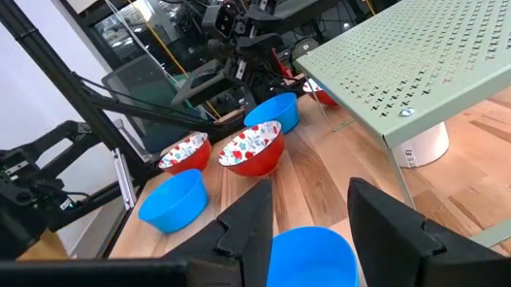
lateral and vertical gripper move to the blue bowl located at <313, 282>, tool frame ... 1.7 cm right, 17.2 cm down
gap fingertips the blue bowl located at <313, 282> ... 21.6 cm
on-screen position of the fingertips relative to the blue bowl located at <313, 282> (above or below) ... above
